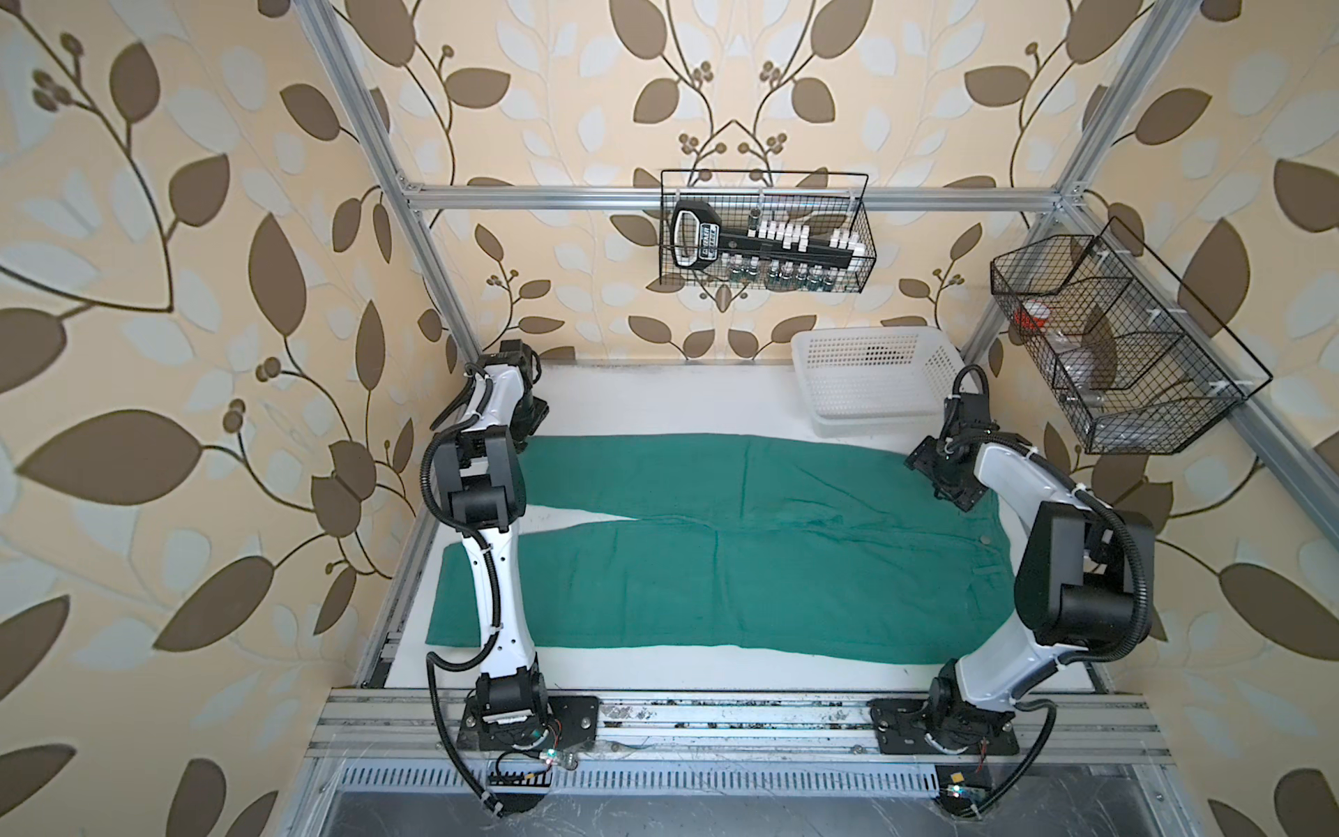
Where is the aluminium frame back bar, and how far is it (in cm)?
(633, 198), 91.9 cm
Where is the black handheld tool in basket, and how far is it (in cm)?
(699, 236), 86.1 cm
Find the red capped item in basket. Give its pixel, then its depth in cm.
(1030, 315), 82.6 cm
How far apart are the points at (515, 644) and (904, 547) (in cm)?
66.9
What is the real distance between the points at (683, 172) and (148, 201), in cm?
70.0
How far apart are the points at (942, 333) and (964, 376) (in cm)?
44.2
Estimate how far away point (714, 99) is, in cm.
82.2
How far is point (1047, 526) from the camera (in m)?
0.490
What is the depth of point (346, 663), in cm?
82.2
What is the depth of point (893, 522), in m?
0.955
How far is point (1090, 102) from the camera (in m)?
0.826
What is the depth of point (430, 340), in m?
1.077
